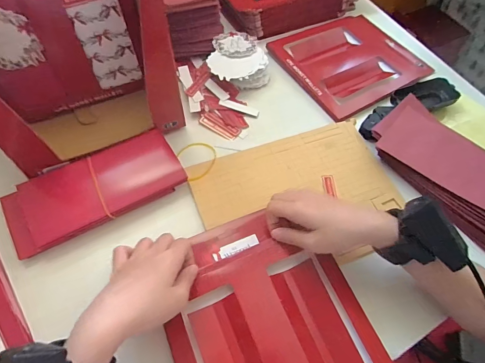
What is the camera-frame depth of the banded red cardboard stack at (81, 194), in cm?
40.4
